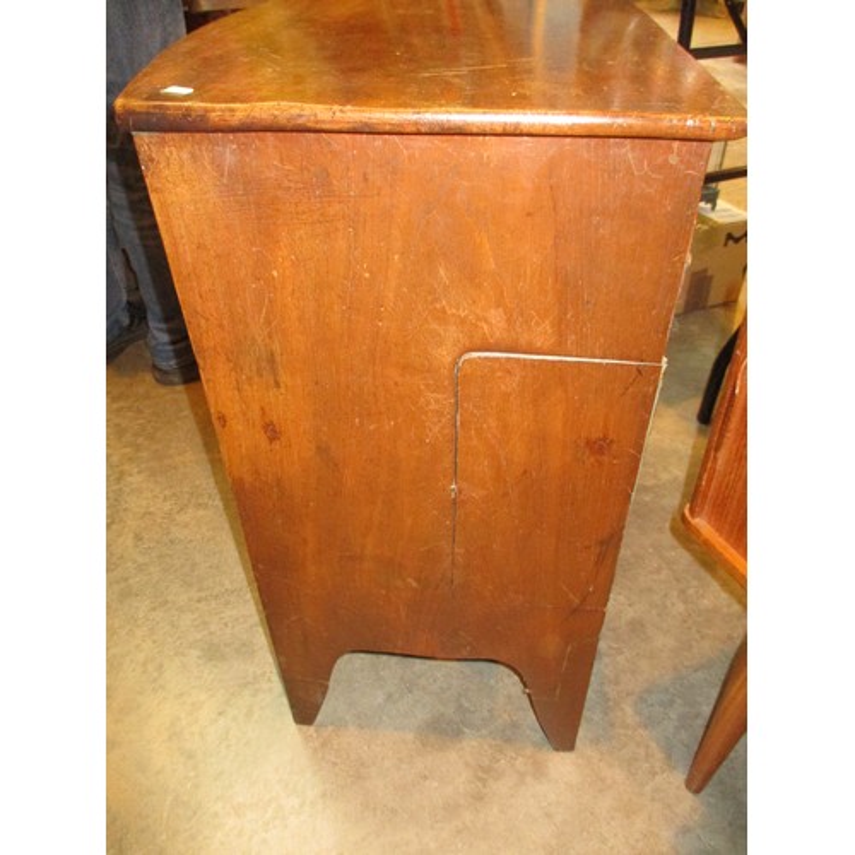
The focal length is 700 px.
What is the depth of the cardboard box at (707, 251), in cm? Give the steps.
Endpoints: (724, 200), (700, 310)
Actual size ≈ 34.8 cm
Size in the image = √((724 − 700)² + (310 − 200)²) = 113 px
Distance from the camera = focal length × actual size ÷ size in the image = 700 × 34.8 ÷ 113 = 215.6 cm
